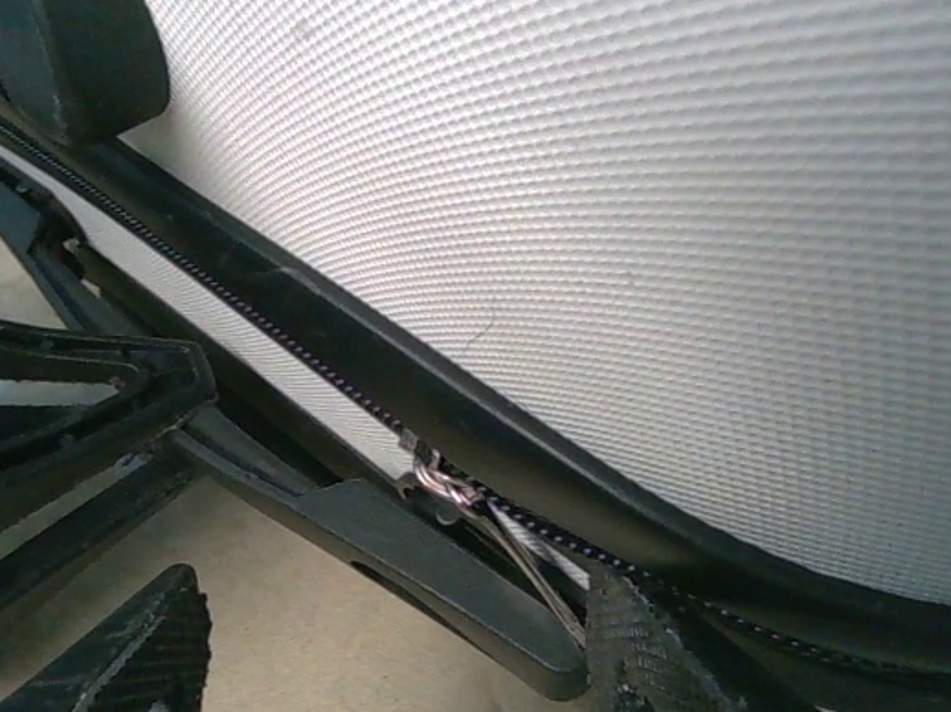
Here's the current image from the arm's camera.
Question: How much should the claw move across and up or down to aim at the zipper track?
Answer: 0.8 inches right / 0.2 inches up

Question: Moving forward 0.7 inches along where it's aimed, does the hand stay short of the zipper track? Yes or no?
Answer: No

